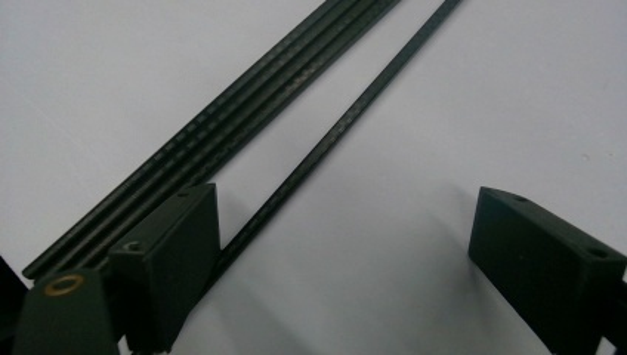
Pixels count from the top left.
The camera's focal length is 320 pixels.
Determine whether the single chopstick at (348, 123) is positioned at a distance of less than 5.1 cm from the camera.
No
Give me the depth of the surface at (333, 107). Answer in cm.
In this image, the depth of the surface at (333, 107) is roughly 12.5 cm.
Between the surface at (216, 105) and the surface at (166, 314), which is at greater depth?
Of the surface at (216, 105) and the surface at (166, 314), the one sitting further away is the surface at (216, 105).
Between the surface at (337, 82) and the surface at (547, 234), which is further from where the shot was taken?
Comparing how far the surface at (547, 234) and the surface at (337, 82) are from the camera, the farther is the surface at (337, 82).
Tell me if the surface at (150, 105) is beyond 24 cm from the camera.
No
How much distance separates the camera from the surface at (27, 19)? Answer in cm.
The surface at (27, 19) lies at roughly 13.6 cm from the camera.
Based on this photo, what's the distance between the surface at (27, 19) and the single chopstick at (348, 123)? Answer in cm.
The 3D distance between the surface at (27, 19) and the single chopstick at (348, 123) comes to 14.3 cm.
